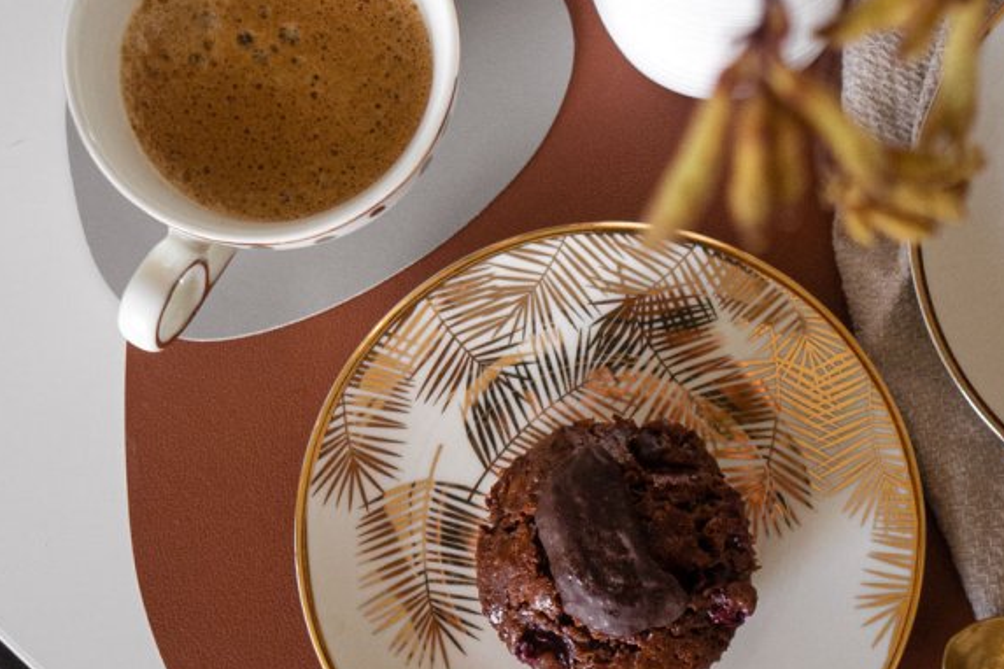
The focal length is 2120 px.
[request] How far is it from the white espresso cup at (109, 118) over to the spot at pixel (370, 13)?
[reply] 2.7 inches.
[request] Is the separation between the white espresso cup and the camera under 12 inches?
[reply] No.
[request] Give me the depth of the white plate with gold rim at (544, 380).
[reply] 21.5 inches.
[request] From the camera, how far is the brown leather placemat?
[reply] 21.5 inches.
[request] What is the distance between the camera and the spot at pixel (985, 296)?
[reply] 21.3 inches.
[request] Guess how far the spot at pixel (810, 499) is from the lens.
[reply] 21.3 inches.
